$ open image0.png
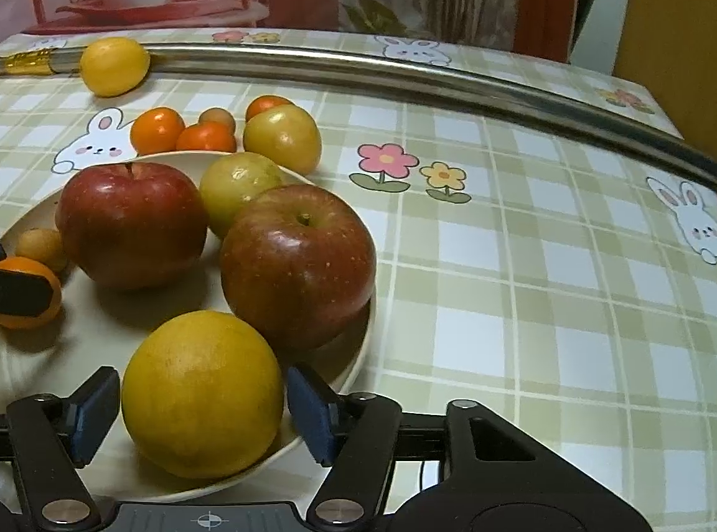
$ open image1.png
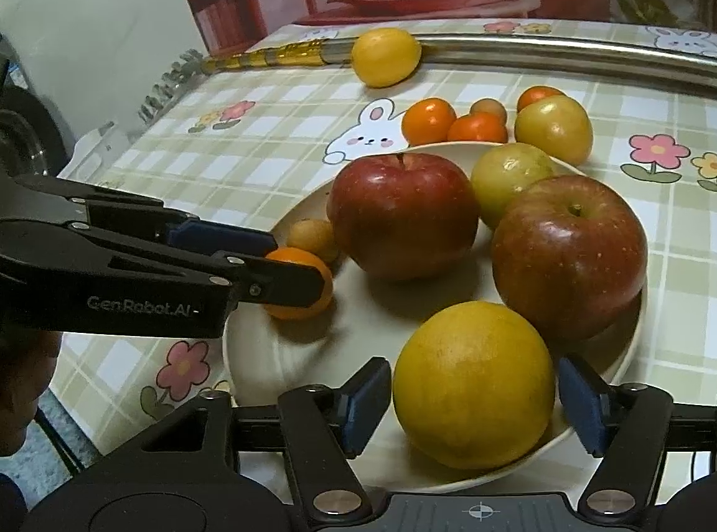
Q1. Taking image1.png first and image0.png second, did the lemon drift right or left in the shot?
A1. Left

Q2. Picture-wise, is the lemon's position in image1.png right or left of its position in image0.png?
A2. Right

